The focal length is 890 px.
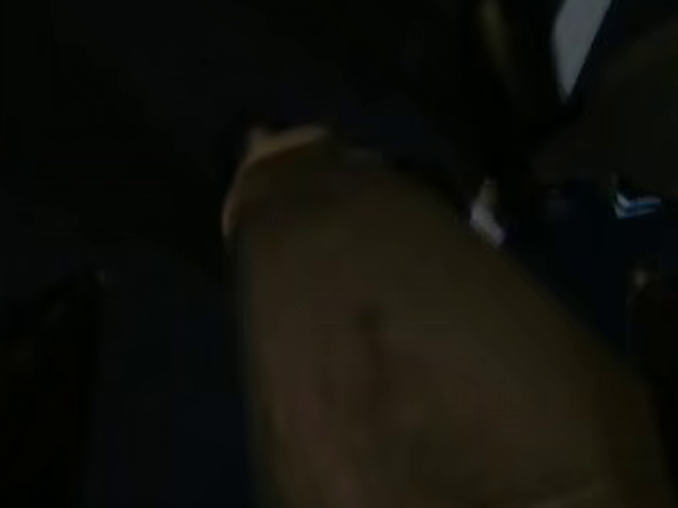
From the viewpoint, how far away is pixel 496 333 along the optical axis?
0.451 ft

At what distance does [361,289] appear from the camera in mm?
158

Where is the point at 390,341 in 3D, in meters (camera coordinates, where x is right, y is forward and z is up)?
(0.008, 0.141, -0.014)

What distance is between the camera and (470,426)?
0.397ft

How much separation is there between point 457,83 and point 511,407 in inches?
21.21

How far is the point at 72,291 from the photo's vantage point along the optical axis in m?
0.10

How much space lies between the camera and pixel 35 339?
0.09m

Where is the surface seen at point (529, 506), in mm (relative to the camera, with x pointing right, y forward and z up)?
(23, 108, -30)

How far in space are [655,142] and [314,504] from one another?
1.107 ft

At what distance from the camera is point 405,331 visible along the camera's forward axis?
14.2 cm

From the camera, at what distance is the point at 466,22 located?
0.62 m

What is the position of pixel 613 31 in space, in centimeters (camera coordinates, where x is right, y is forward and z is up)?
(20.6, 65.7, 16.7)

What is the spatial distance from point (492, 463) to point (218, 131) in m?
0.51

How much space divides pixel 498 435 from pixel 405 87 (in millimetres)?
530

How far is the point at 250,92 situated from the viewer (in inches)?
23.68

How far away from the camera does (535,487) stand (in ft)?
0.36
